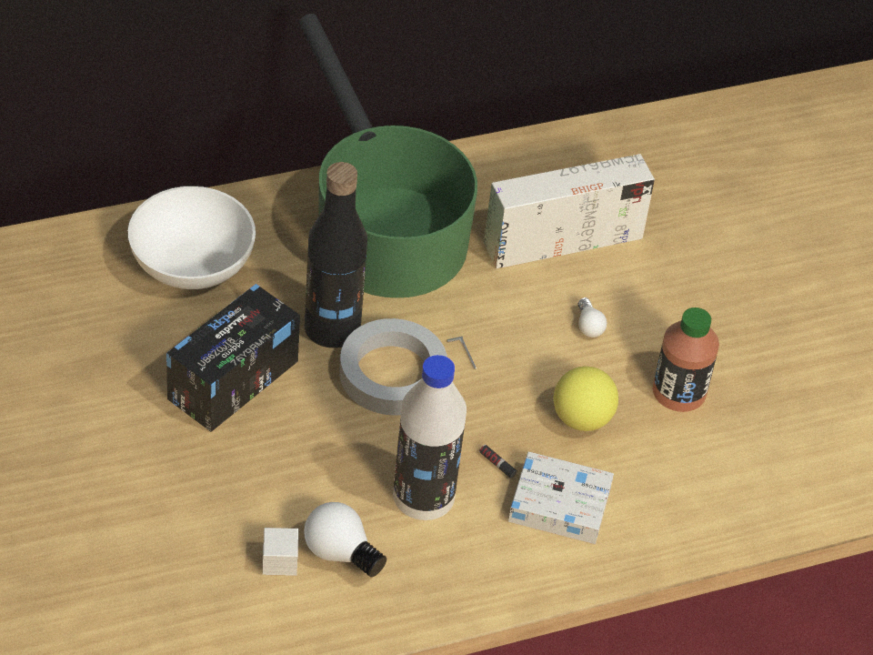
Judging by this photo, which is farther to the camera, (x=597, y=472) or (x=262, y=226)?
(x=262, y=226)

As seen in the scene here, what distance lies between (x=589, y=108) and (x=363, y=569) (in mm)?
959

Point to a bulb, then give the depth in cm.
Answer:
[591,319], 245.6 cm

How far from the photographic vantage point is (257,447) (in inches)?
92.36

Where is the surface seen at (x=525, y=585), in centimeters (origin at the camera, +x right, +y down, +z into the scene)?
(8.6, 25.1, 225.9)

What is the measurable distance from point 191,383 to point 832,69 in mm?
933

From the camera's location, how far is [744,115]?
8.931 feet

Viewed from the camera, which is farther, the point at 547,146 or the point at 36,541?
the point at 547,146

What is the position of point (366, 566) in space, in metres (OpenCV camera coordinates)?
(-0.067, 0.229, 2.220)

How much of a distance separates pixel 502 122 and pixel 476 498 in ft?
2.497

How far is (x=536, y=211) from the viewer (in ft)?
8.139

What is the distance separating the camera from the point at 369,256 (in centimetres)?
244.8

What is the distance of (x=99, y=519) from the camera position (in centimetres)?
227.2

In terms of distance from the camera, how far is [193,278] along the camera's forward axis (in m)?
2.425

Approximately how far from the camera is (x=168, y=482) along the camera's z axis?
90.87 inches

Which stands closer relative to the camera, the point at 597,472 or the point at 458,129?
the point at 597,472

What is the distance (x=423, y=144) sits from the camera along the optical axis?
2.540 m

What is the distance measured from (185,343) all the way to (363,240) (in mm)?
207
